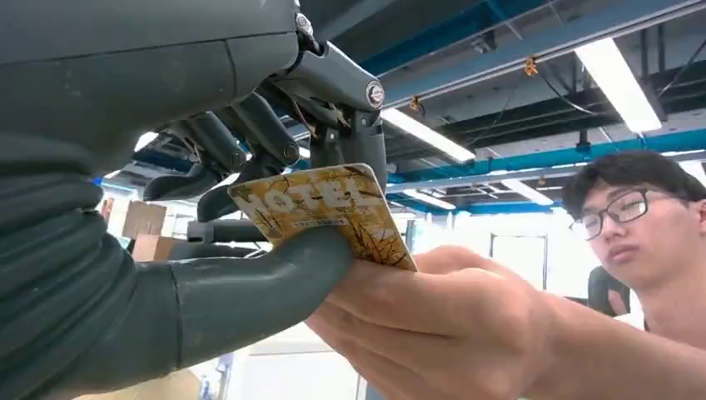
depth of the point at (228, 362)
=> Approx. 412 mm
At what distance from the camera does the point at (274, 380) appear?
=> Approx. 436 mm
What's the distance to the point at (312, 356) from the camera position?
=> Approx. 470 mm
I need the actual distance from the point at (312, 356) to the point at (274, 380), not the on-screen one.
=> Approx. 57 mm
